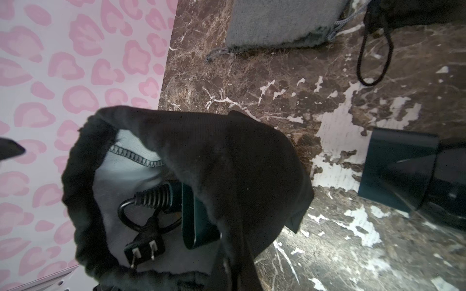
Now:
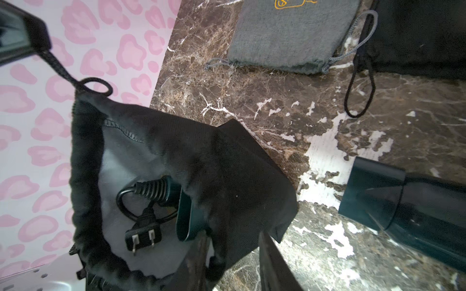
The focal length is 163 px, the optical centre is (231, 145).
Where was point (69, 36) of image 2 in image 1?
[77, 49]
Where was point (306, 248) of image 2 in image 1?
[325, 238]
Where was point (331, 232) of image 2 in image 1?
[352, 218]
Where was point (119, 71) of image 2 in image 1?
[127, 77]
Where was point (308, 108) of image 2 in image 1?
[315, 83]
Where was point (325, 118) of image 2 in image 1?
[335, 92]
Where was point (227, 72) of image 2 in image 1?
[227, 61]
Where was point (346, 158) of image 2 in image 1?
[363, 133]
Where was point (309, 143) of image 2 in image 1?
[319, 122]
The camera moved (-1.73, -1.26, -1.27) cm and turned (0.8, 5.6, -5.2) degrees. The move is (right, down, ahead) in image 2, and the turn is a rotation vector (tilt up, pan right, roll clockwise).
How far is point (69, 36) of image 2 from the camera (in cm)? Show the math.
Same point in image 1: (77, 49)
Lens distortion: small, but non-square pixels can throw off triangulation
Depth ≈ 38.3 cm
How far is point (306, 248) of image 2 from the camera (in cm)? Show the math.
Same point in image 1: (325, 238)
Lens distortion: small, but non-square pixels can throw off triangulation
Depth ≈ 22.3 cm
